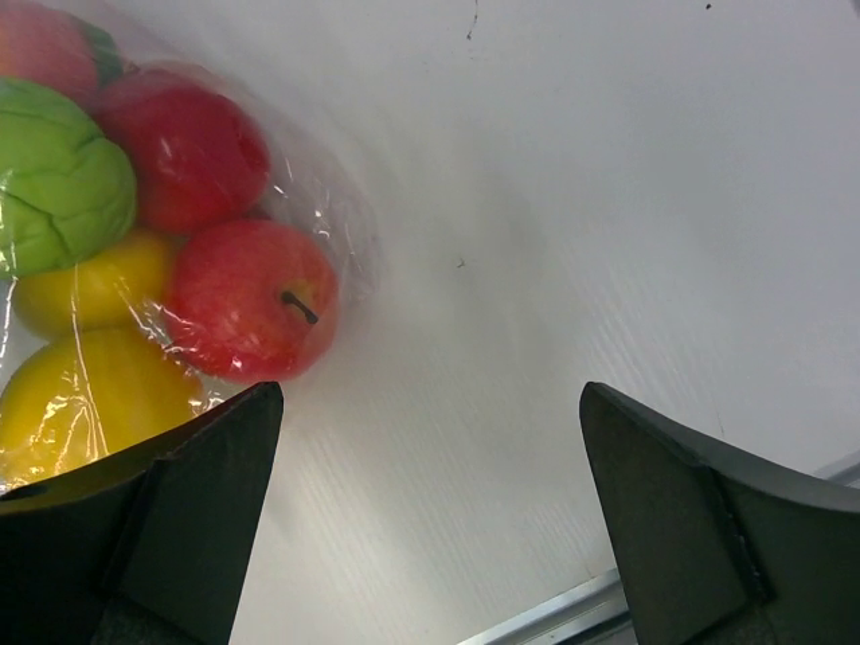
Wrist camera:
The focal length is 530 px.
What's the horizontal offset of the yellow lemon located at (105,292) from the tool tip in this view?
A. left by 5 inches
B. right by 5 inches
A
How far ahead of your fingertips is the yellow lemon located at (105,292), counting only the way the gripper faces?
A. 1 inch
B. 3 inches
C. 2 inches
D. 4 inches
B
